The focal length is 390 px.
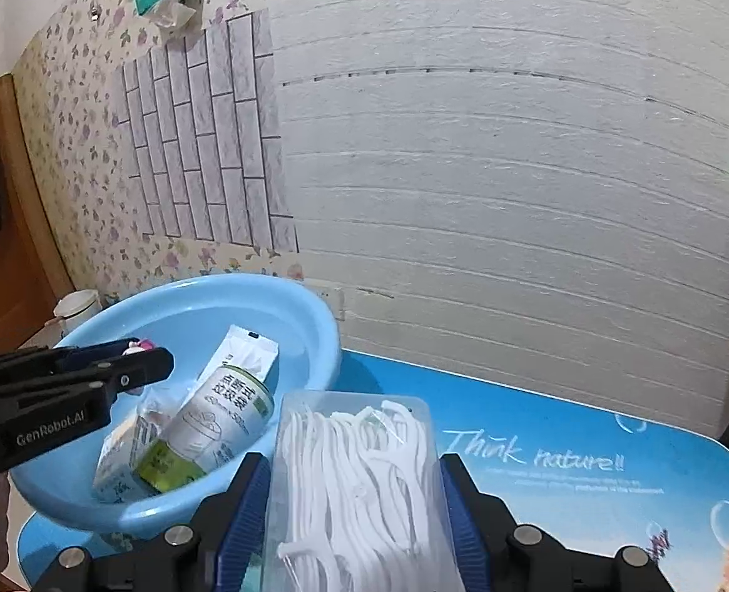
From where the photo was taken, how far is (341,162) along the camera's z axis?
29.64 inches

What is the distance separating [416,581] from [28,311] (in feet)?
7.913

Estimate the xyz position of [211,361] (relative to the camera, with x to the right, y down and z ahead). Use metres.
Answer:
(-0.132, 0.053, 0.308)

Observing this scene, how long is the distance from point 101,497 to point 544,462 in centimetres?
34.2

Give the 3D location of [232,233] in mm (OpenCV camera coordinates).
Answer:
(-352, -177, 987)

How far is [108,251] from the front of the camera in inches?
52.71

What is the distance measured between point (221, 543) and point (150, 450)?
143mm

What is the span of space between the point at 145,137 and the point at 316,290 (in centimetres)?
71.3

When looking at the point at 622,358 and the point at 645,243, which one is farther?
the point at 622,358

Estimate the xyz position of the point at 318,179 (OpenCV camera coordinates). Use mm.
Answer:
(-96, -253, 794)

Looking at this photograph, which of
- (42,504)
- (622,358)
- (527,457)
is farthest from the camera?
(622,358)

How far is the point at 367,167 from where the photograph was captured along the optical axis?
2.409ft

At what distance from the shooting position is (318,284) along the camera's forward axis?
93.8 centimetres

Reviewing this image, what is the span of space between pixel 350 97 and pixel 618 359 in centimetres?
74.4

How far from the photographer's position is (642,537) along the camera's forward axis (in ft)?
0.578

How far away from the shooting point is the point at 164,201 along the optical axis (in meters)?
1.044

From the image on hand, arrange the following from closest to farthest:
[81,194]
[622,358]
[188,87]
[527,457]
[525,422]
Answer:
[527,457] < [525,422] < [622,358] < [188,87] < [81,194]

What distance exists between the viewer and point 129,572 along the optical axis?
53 mm

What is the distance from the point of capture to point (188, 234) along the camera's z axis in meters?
1.066

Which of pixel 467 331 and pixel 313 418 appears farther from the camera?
pixel 467 331

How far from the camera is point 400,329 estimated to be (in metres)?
0.890

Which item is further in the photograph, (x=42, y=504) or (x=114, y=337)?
(x=114, y=337)

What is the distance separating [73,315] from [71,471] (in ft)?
5.051
